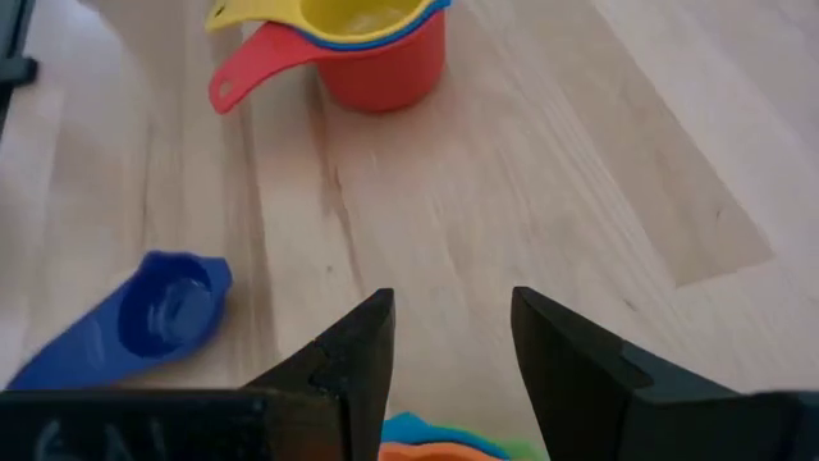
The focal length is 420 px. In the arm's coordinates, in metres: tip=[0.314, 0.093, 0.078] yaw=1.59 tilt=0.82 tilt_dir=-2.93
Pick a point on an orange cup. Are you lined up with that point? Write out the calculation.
Orange cup: pixel (379, 78)
Spot straight below the gripper: (475, 357)
Error right in the picture ≈ -0.040 m
Error up in the picture ≈ 0.141 m
Picture right, in the arm's axes = (cos(yaw), sin(yaw)) = (cos(1.59), sin(1.59)) = (-0.019, 1.000)
Picture up, in the arm's axes = (-sin(yaw), cos(yaw)) = (-1.000, -0.019)
Move = error right × picture right + error up × picture up = -0.040 × (-0.019, 1.000) + 0.141 × (-1.000, -0.019) = (-0.140, -0.043) m
Goal = tip + move = (0.314, 0.093) + (-0.140, -0.043) = (0.174, 0.050) m
Distance to move = √((-0.140)² + (-0.043)²) = 0.146 m
Lined up (within 0.02 m)? 0.146 ≥ 0.02, so no
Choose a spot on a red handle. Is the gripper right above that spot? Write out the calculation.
Red handle: pixel (277, 49)
Spot straight below the gripper: (475, 357)
Error right in the picture ≈ -0.087 m
Error up in the picture ≈ 0.146 m
Picture right, in the arm's axes = (cos(yaw), sin(yaw)) = (cos(1.59), sin(1.59)) = (-0.019, 1.000)
Picture up, in the arm's axes = (-sin(yaw), cos(yaw)) = (-1.000, -0.019)
Move = error right × picture right + error up × picture up = -0.087 × (-0.019, 1.000) + 0.146 × (-1.000, -0.019) = (-0.144, -0.090) m
Goal = tip + move = (0.314, 0.093) + (-0.144, -0.090) = (0.170, 0.003) m
Distance to move = √((-0.144)² + (-0.090)²) = 0.170 m
Lined up (within 0.02 m)? 0.170 ≥ 0.02, so no
